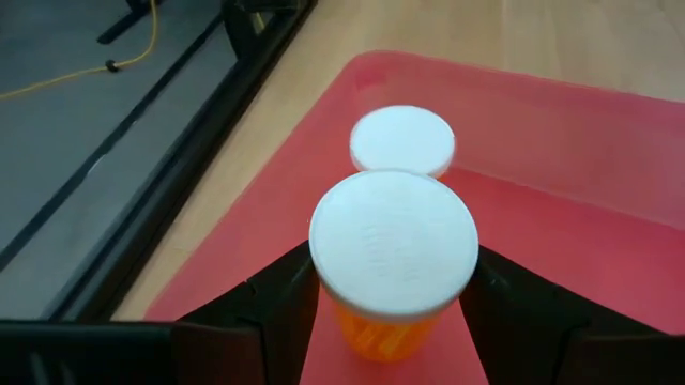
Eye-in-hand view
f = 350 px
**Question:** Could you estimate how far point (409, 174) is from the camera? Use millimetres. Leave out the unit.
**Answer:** 110

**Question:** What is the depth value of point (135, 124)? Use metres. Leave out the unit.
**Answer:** 1.505

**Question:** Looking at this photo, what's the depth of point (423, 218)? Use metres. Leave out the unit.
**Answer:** 0.102

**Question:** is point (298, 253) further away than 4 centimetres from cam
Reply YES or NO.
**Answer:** YES

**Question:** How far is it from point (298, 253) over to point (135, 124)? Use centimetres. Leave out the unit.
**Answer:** 171.1

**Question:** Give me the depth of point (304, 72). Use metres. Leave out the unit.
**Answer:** 0.300

